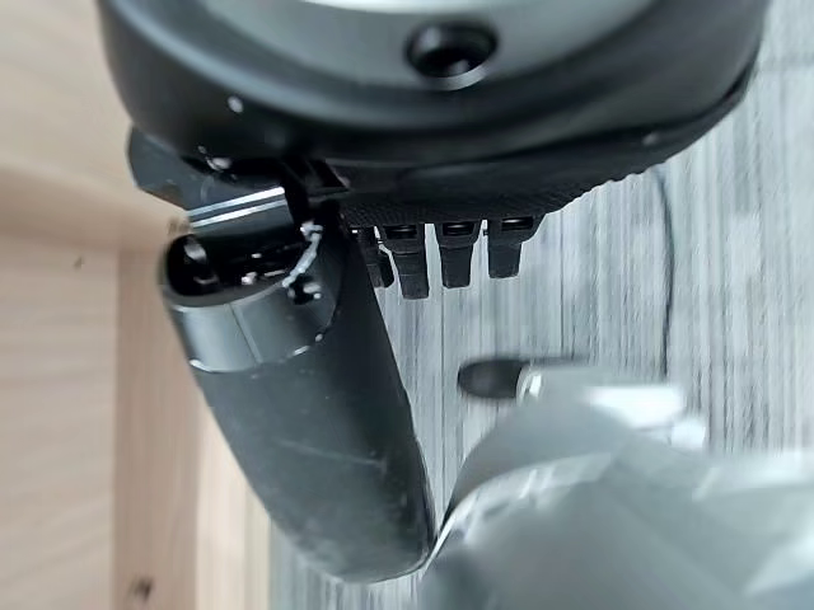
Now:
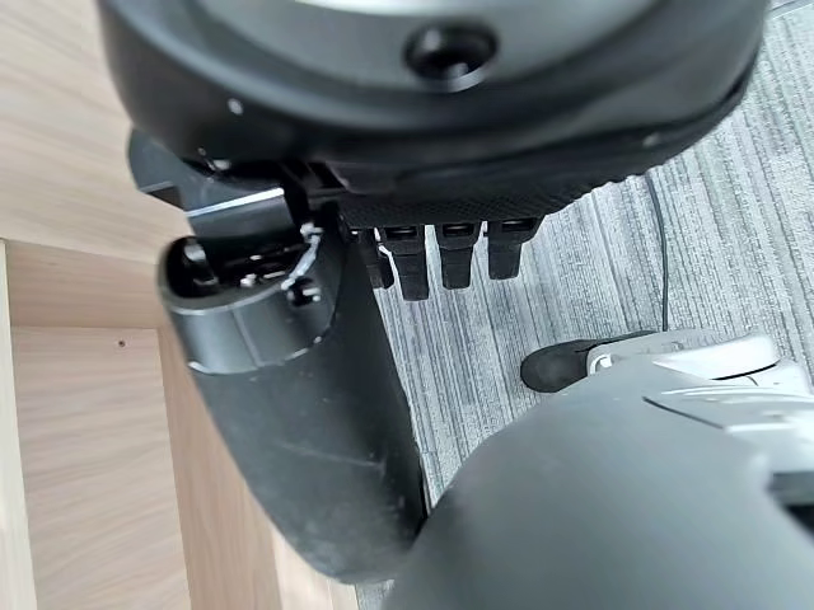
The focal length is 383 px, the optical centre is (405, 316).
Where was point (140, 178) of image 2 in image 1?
on the gripper
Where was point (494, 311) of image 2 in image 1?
[446, 310]
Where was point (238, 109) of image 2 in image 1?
on the gripper
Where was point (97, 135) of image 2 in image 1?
[56, 72]
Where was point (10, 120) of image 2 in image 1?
out of view
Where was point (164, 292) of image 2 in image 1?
on the gripper
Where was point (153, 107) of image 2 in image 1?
on the gripper
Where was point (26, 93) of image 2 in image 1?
out of view
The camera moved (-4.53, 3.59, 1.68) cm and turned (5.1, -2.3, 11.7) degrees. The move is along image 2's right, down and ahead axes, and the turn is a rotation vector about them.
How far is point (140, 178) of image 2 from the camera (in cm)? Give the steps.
In image 1: it moves with the camera, so can't triangulate
Depth ≈ 6.0 cm
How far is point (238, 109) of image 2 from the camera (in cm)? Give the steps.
In image 1: it moves with the camera, so can't triangulate
Depth ≈ 4.7 cm
